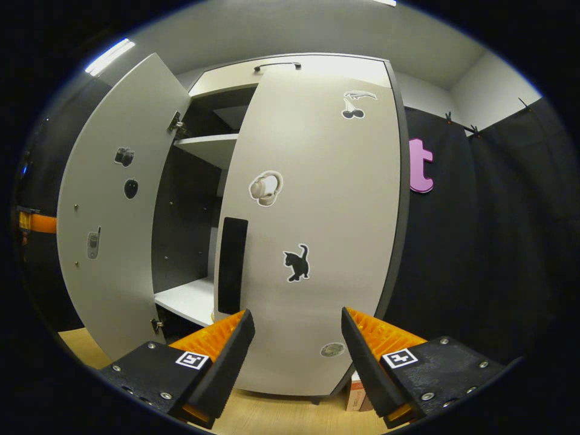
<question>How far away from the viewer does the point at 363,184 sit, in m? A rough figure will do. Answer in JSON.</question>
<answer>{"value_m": 0.24}</answer>
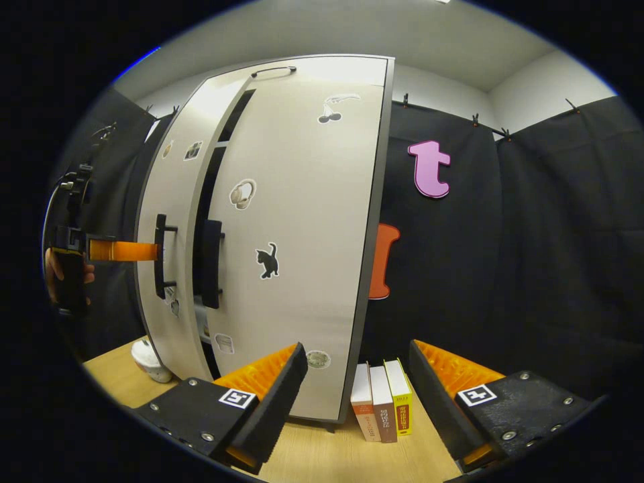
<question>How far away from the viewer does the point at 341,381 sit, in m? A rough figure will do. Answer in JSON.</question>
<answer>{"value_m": 0.28}</answer>
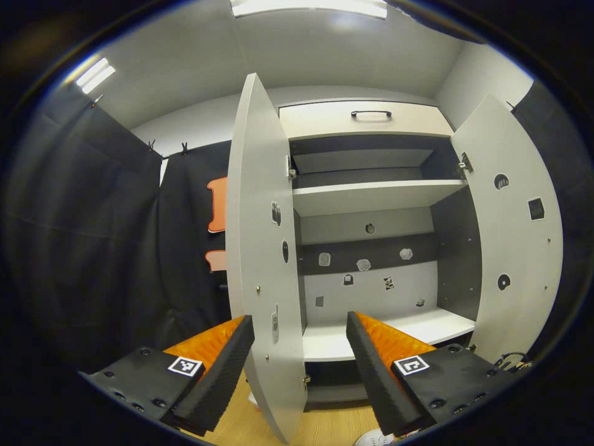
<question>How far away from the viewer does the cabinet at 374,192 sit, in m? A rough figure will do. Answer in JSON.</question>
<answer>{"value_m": 0.42}</answer>
